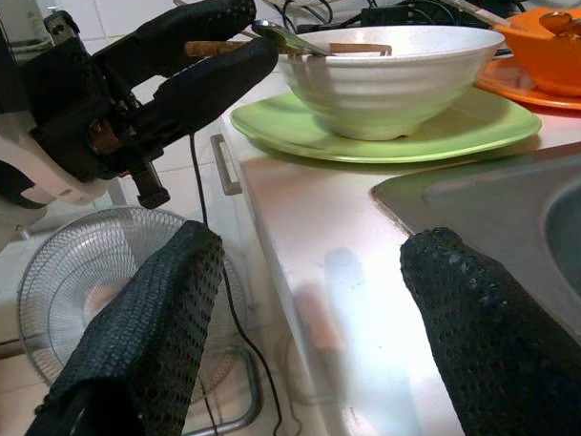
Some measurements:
Question: does the point at (566, 93) exceed 5.5 in in distance from the camera
Answer: Yes.

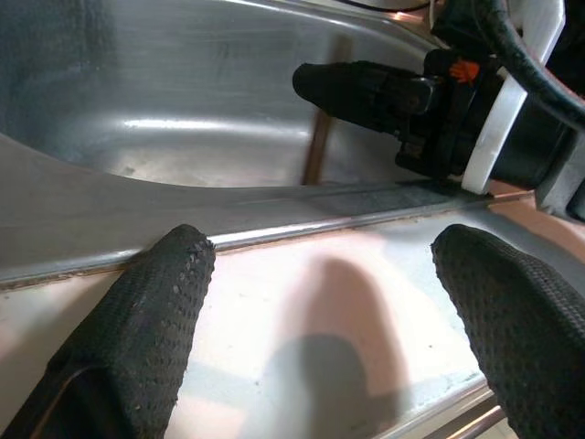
Question: does the point at (410, 276) exceed 3 in in distance from the camera
Answer: Yes.

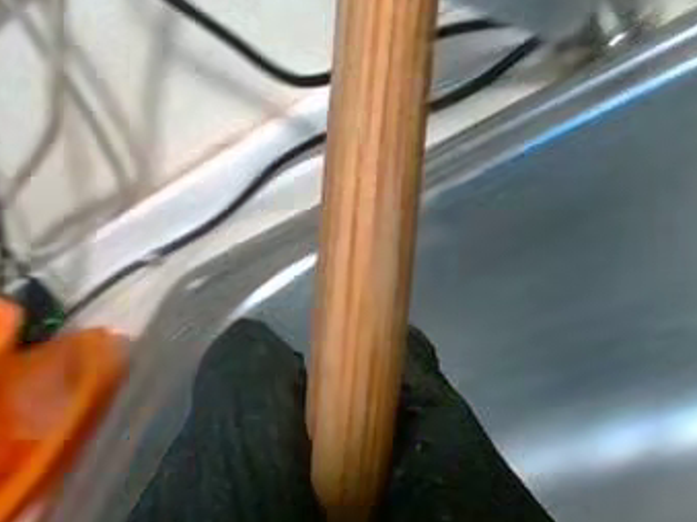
Question: does the point at (554, 432) exceed 30 in in distance from the camera
Answer: No.

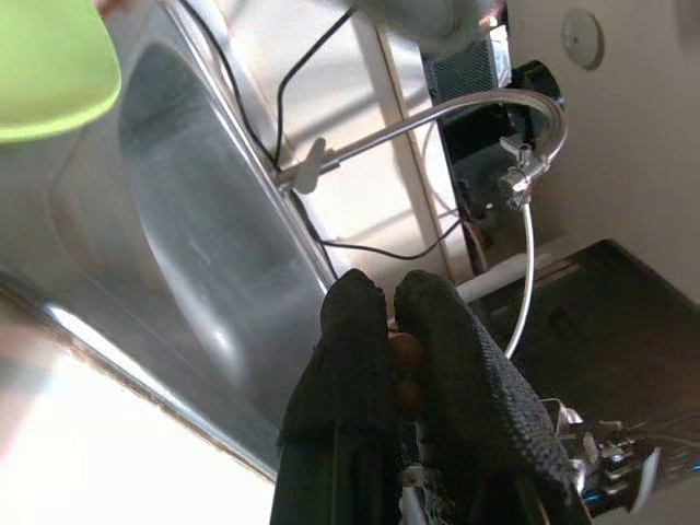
Question: does the point at (375, 234) exceed 40 in in distance from the camera
Answer: No.

